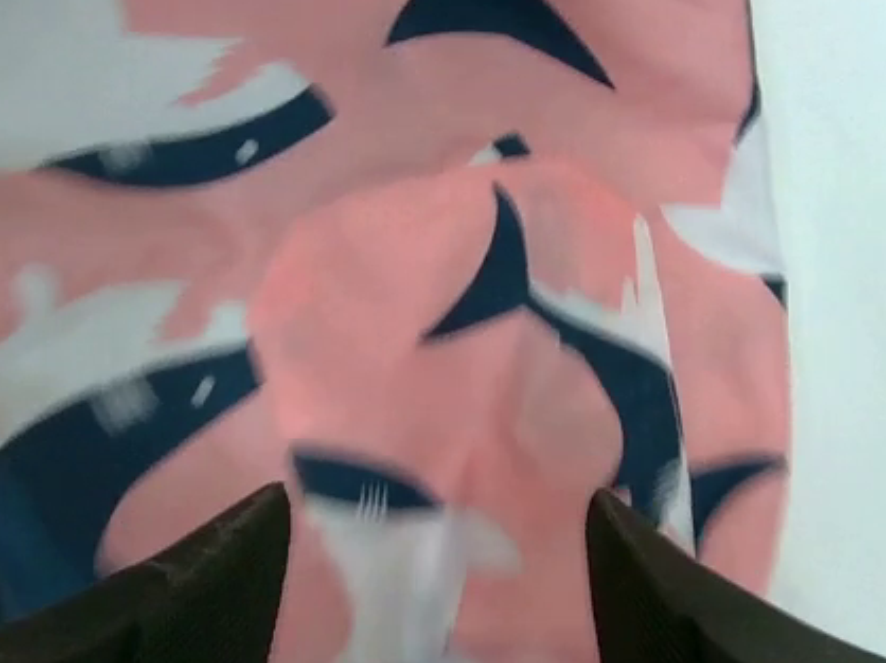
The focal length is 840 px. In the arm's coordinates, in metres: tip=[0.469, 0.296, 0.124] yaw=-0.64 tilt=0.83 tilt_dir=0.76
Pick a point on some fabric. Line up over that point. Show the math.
Fabric: pixel (361, 202)
Where the gripper would land: (397, 453)
Gap right in the picture: about -0.009 m
Gap up in the picture: about 0.067 m
Picture right, in the arm's axes = (cos(yaw), sin(yaw)) = (cos(-0.64), sin(-0.64)) = (0.802, -0.597)
Picture up, in the arm's axes = (-sin(yaw), cos(yaw)) = (0.597, 0.802)
Move = gap right * picture right + gap up * picture up = -0.009 * (0.802, -0.597) + 0.067 * (0.597, 0.802) = (0.033, 0.059) m
Goal = tip + move = (0.469, 0.296) + (0.033, 0.059) = (0.502, 0.355) m
Length of the move = sqrt(0.033^2 + 0.059^2) = 0.068 m
Lined up already (within 0.02 m)? 0.068 >= 0.02, so no
